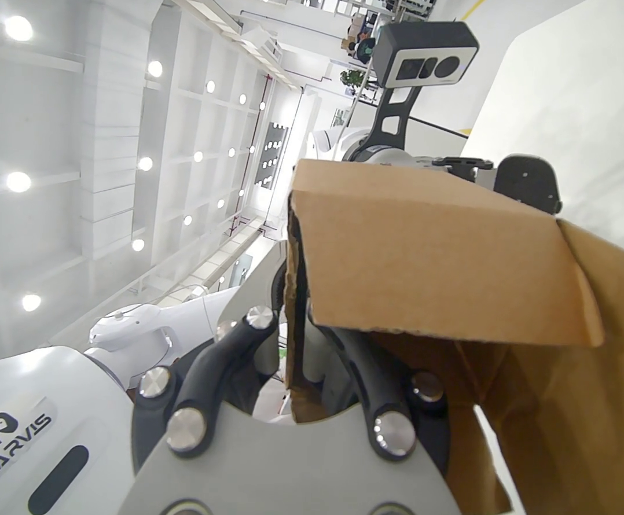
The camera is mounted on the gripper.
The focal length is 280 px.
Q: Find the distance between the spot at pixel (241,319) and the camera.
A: 0.09 metres
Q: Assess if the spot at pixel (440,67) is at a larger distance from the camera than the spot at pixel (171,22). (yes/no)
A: No
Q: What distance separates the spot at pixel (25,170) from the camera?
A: 2.97 metres
